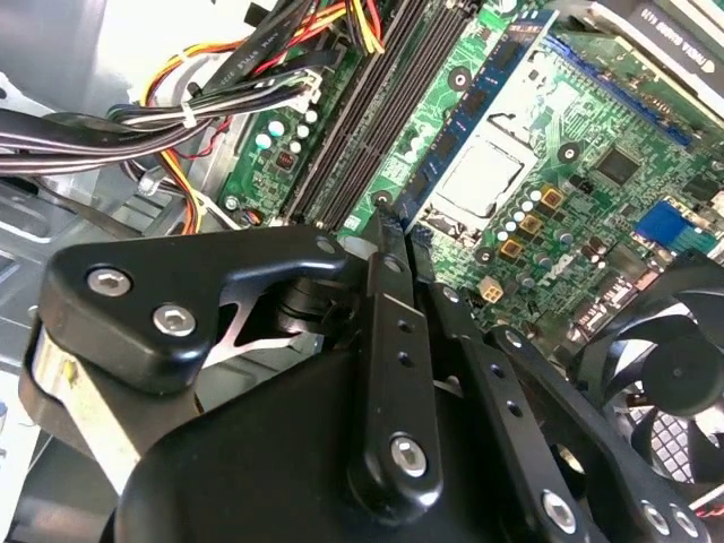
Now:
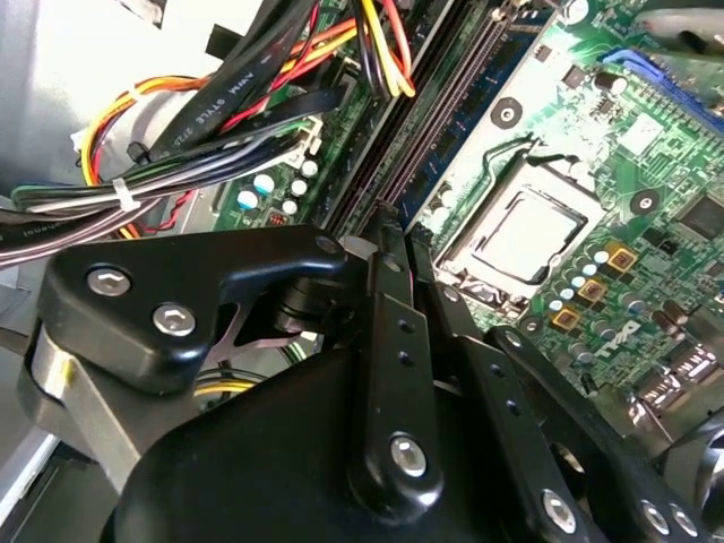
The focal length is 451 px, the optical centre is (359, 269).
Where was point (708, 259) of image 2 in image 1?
[622, 202]
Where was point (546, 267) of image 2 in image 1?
[494, 204]
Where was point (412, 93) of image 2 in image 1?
[382, 50]
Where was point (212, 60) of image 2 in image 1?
[247, 28]
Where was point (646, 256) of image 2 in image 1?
[573, 198]
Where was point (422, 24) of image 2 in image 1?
[394, 9]
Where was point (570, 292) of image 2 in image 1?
[513, 225]
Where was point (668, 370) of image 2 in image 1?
[597, 299]
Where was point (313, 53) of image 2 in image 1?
[316, 24]
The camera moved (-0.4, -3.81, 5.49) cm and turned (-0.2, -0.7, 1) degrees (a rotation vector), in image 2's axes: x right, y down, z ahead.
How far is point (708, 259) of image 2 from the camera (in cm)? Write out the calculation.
In image 1: (622, 202)
Lens distortion: small
Without the rotation = (622, 202) rotated by (0.2, 0.7, -1) degrees = (628, 195)
Disparity in x = 628 − 708 = -80 px
Pixels from centre = 628 − 359 = 269 px
Depth = (focal length × move right − pixels from centre × move ahead) ÷ disparity = (451 × (-0.4) − 269 × 5.49) ÷ (-80) = (-180.4 − 1476.81) ÷ (-80) = -1657.21 ÷ (-80) = 20.7 cm
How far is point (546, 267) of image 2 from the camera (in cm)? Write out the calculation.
In image 1: (494, 204)
Lens distortion: small
Without the rotation = (494, 204) rotated by (0.2, 0.7, -1) degrees = (499, 200)
Disparity in y = 200 − 267 = -67 px
Pixels from centre = 200 − 269 = -69 px
Depth = (focal length × move down − pixels from centre × move ahead) ÷ disparity = (451 × (-3.81) − (-69) × 5.49) ÷ (-67) = (-1718.31 − (-378.81)) ÷ (-67) = -1339.5 ÷ (-67) = 20.0 cm
